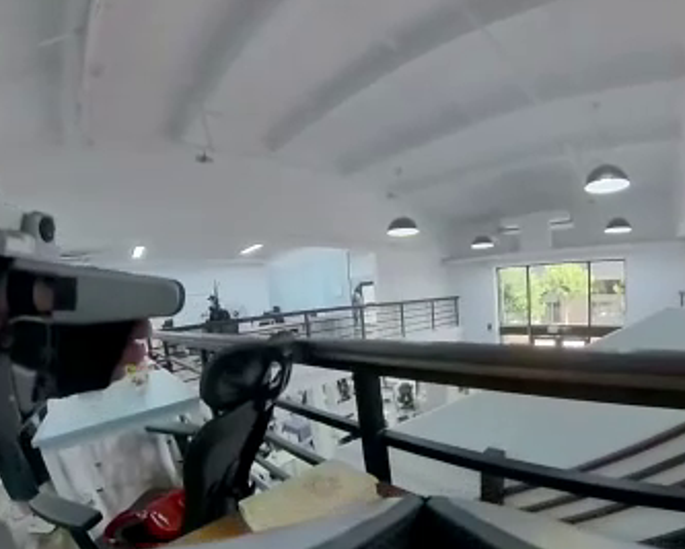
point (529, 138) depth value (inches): 156.0
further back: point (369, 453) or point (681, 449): point (681, 449)
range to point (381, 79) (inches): 133.0
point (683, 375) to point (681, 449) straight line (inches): 65.3
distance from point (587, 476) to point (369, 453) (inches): 19.7
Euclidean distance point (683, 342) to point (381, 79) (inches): 147.0
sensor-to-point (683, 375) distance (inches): 8.7
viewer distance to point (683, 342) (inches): 38.2
